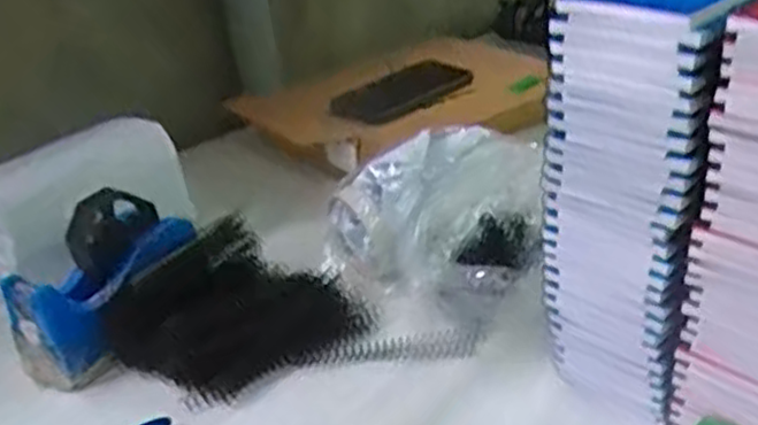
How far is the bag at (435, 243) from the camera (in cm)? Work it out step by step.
Edge pixels: (436, 129), (436, 358)
True size ≈ 19.8 cm
Apparent size = 358 − 129 = 229 px
Focal length ≈ 810 px
Depth = focal length × true size ÷ apparent size = 810 × 19.8 ÷ 229 = 70.0 cm
